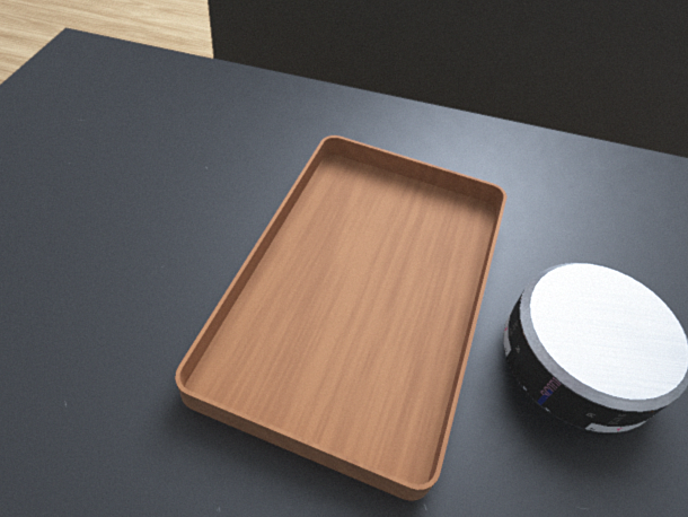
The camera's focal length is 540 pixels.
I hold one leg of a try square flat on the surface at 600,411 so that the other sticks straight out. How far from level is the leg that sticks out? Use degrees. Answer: 1
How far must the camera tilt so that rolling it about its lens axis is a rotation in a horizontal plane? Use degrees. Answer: 39
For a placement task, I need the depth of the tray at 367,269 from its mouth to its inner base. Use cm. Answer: 1.6
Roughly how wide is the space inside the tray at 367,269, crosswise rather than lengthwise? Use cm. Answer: 12.5
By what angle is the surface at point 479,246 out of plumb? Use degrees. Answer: 89
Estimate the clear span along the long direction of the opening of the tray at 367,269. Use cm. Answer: 20.1
